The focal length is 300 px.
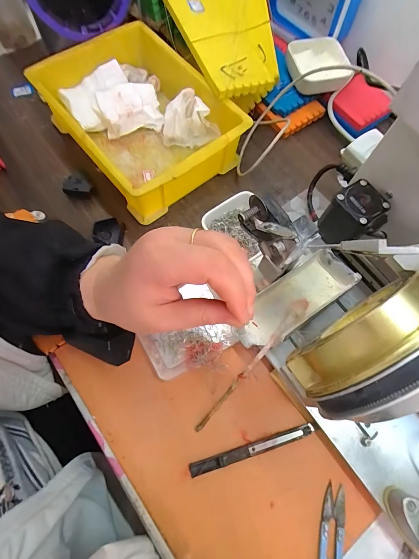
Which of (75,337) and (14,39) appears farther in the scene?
(14,39)

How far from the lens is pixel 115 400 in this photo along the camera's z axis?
1.021 ft

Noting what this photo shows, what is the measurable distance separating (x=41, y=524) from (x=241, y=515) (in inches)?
6.71

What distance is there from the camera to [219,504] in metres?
0.285

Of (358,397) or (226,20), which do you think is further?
(226,20)

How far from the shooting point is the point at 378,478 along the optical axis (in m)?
0.284

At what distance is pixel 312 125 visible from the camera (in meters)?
0.468

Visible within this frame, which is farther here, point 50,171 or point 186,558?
point 50,171

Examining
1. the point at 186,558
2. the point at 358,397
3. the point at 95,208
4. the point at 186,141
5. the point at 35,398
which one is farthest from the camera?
the point at 186,141

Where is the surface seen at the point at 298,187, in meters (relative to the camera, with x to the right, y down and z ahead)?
(0.129, -0.133, 0.434)

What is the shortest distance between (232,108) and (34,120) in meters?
0.288

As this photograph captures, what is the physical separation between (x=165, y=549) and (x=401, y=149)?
41.4cm

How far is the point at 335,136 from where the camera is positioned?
45.8 cm

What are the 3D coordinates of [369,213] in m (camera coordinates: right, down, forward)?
(0.150, -0.062, 0.282)

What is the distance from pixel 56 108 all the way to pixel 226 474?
442mm

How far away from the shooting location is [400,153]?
260 millimetres

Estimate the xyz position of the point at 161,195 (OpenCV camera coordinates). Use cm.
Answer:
(-5.7, -10.1, 36.1)

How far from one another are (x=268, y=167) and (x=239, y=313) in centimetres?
32.3

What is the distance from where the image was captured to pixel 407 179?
0.897 ft

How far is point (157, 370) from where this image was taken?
0.324 metres

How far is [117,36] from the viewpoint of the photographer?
40.0 centimetres

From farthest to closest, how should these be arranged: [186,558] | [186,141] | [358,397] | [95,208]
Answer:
[186,141], [95,208], [186,558], [358,397]

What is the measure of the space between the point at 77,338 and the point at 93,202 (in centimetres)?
19.6
